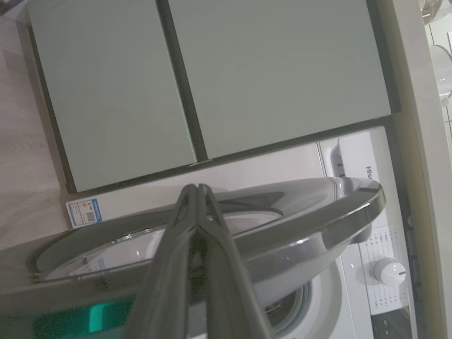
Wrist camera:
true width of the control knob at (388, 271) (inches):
2.8
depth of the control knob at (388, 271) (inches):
17.9
